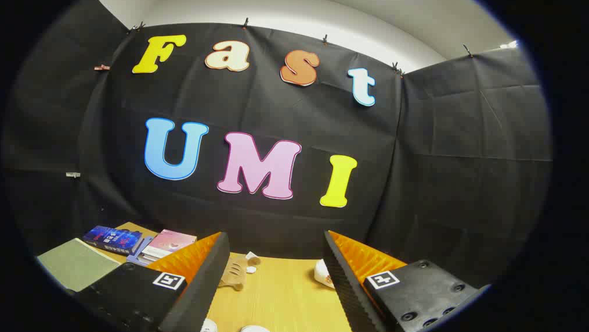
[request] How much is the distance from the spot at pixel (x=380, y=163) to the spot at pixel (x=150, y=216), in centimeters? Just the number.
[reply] 130.5
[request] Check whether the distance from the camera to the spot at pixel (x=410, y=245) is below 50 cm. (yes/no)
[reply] no
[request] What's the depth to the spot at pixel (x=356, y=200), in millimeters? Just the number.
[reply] 981
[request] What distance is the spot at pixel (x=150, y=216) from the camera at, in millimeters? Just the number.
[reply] 760
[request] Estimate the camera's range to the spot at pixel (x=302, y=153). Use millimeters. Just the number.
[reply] 904
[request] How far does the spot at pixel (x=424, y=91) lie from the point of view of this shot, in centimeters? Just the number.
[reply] 88.4
